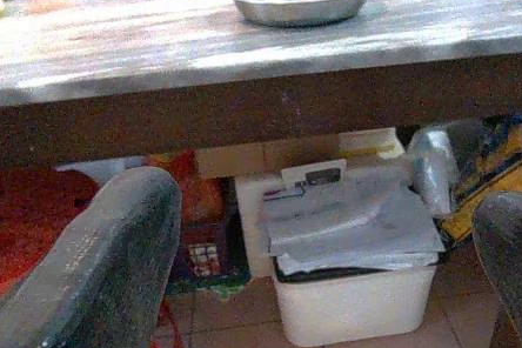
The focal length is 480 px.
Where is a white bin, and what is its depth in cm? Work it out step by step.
Position in the image: (355, 283)
Edge pixels: (280, 311), (425, 302)
Size in the image = sqrt((425 - 280)^2 + (311 - 302)^2) = 145 px
Real size: about 30.0 cm
Depth = focal length * real size / size in the image = 480 * 30.0 / 145 = 99.3 cm
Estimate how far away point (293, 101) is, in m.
0.429
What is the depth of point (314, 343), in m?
1.016
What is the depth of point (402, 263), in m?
0.886
